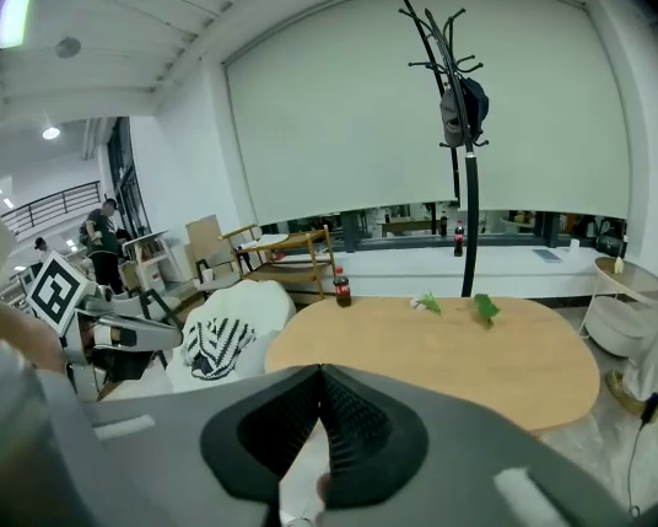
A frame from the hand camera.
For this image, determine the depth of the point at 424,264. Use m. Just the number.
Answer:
1.16
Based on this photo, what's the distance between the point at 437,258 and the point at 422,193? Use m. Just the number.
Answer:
0.45
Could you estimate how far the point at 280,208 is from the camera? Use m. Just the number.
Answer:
1.59
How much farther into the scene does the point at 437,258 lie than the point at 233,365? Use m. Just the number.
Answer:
0.41
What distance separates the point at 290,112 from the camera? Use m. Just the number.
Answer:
1.22
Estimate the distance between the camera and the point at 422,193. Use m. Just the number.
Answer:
1.14
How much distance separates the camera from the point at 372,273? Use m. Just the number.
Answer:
1.27
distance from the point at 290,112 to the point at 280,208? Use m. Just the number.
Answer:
0.80
